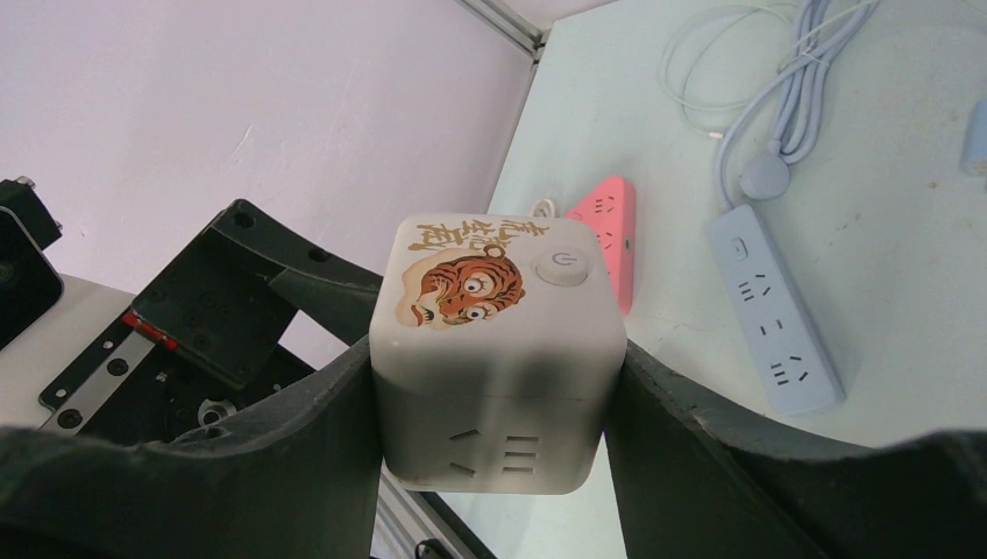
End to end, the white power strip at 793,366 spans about 17 cm.
